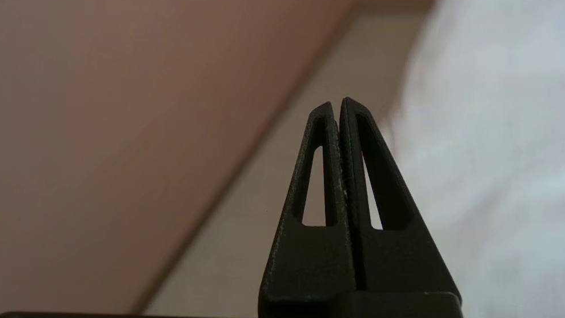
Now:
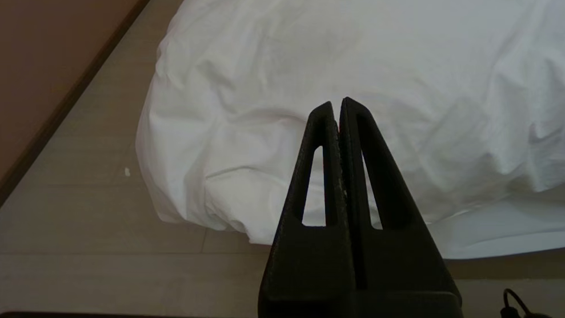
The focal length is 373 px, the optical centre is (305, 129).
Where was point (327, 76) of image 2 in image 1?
out of view
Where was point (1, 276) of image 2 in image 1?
out of view
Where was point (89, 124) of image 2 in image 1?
[243, 210]
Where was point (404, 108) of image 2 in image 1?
out of view
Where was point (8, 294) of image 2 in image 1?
out of view
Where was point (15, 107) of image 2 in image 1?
[183, 191]
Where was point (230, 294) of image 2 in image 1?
out of view
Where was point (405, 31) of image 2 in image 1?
out of view
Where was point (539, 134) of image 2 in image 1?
out of view
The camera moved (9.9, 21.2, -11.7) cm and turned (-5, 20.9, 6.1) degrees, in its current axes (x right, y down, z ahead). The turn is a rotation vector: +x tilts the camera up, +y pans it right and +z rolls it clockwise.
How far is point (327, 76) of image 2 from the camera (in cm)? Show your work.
Same point in image 1: out of view, so can't triangulate
Depth ≈ 35.8 cm
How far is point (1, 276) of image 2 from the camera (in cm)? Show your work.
Same point in image 1: out of view, so can't triangulate
Depth ≈ 85.8 cm
